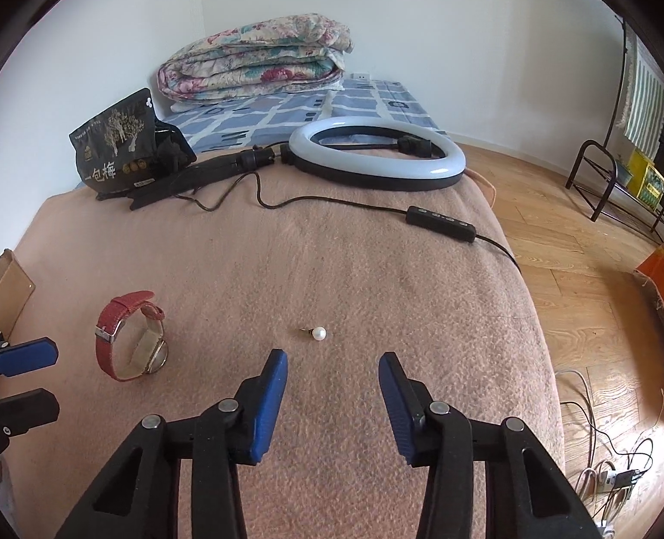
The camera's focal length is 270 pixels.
the watch at x=129, y=342 distance from the pearl earring at x=318, y=333 = 0.151m
spatial distance the spot at x=117, y=392 to the spot at x=271, y=152 = 0.322m
distance from the spot at x=293, y=85 to the spot at x=526, y=354 = 0.997m
